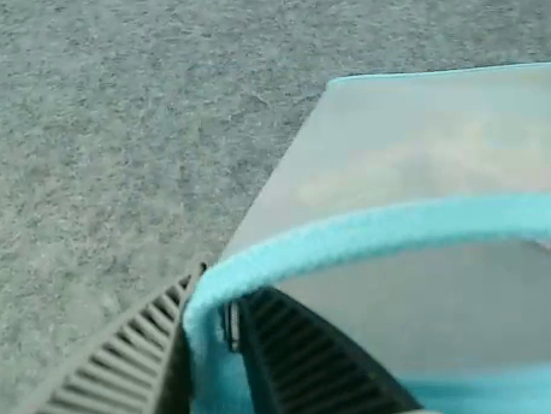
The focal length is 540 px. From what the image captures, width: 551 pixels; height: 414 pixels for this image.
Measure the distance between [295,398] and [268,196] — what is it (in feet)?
0.507

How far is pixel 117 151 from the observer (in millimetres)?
263

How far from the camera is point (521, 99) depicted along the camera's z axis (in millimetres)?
269

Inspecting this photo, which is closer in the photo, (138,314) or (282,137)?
(138,314)

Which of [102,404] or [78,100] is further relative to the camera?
[78,100]

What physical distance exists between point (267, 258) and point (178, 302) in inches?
0.89

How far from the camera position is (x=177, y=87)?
289mm

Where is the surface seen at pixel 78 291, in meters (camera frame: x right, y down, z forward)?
(-0.079, 0.034, 0.219)

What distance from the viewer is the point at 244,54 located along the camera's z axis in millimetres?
305

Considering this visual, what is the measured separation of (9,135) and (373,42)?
0.665 feet

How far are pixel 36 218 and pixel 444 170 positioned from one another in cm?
18.0

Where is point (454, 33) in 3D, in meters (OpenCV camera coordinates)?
(0.104, -0.101, 0.314)

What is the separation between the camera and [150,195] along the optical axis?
0.810 feet

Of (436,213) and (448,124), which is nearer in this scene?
(436,213)

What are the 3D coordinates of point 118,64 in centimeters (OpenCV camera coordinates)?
(-8.8, -8.0, 30.1)

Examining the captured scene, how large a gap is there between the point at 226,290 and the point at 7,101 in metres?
0.234

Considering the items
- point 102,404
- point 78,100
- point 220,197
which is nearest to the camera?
point 102,404

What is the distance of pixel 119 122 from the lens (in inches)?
10.80

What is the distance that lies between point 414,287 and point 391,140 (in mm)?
70

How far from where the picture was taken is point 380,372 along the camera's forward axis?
0.093 metres

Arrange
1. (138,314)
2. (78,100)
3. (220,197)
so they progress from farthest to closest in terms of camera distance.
(78,100), (220,197), (138,314)

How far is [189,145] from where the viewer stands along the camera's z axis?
26.5 centimetres

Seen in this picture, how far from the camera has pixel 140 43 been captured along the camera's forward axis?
311 millimetres
